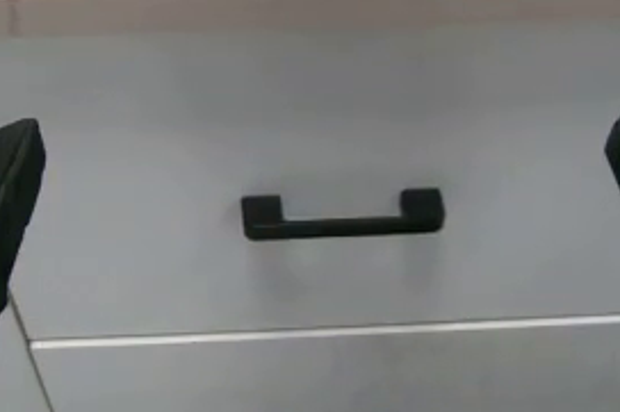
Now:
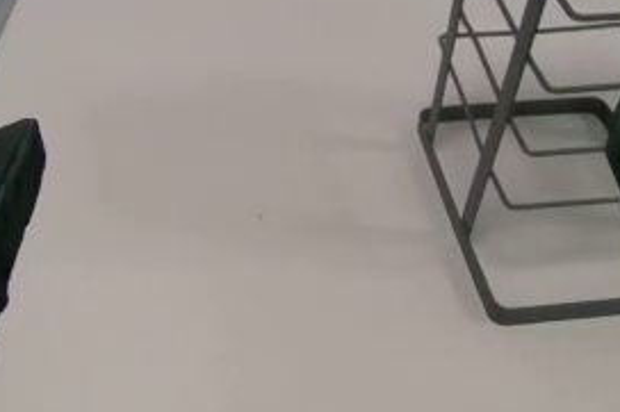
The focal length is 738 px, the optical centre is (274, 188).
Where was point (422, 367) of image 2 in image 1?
out of view
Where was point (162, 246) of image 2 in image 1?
out of view
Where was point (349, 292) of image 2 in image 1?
out of view
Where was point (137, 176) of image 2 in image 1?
out of view
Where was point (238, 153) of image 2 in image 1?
out of view
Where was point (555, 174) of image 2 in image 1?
out of view
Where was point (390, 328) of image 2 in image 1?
out of view
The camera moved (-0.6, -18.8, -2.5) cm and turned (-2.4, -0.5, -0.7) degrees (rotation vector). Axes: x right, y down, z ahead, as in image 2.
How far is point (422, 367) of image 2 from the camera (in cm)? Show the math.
In image 1: out of view, so can't triangulate
Depth by eye ≈ 31.8 cm
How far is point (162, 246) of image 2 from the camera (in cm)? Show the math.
In image 1: out of view, so can't triangulate
Depth by eye ≈ 36.8 cm
